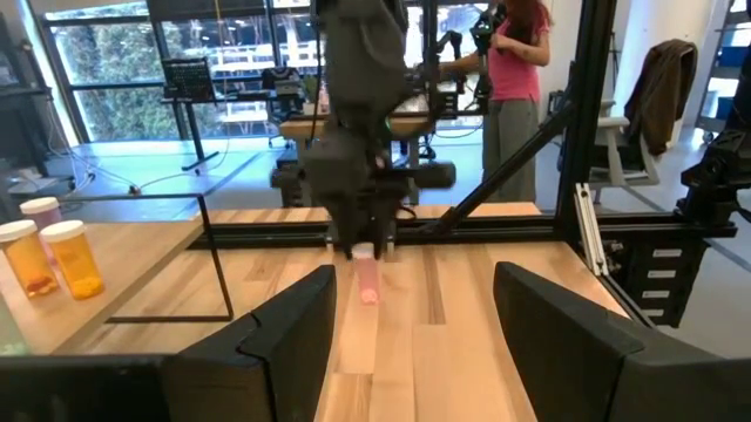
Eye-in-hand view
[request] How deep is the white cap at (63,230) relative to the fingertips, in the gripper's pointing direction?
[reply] 17.3 cm.
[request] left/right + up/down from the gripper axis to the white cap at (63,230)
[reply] Left by 25.6 cm, down by 5.6 cm.
